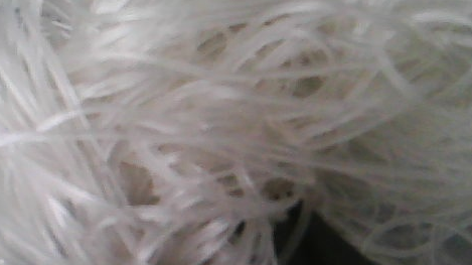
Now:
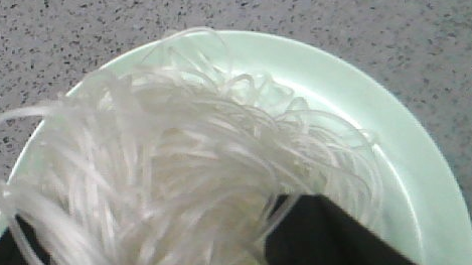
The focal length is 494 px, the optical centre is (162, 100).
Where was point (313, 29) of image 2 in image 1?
out of view
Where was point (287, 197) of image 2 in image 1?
on the gripper
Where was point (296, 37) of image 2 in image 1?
out of view
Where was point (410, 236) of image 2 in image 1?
out of view
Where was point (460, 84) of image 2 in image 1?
out of view
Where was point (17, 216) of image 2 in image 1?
on the gripper
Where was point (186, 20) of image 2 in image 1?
out of view
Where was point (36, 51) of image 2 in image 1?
out of view
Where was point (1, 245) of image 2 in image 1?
on the gripper
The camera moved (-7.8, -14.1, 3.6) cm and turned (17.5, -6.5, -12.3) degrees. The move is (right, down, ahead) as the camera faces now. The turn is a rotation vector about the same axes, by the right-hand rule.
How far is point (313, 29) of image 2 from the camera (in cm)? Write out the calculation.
In image 1: out of view, so can't triangulate
Depth ≈ 24.7 cm
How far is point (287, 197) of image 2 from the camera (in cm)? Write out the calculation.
In image 1: it moves with the camera, so can't triangulate
Depth ≈ 10.4 cm
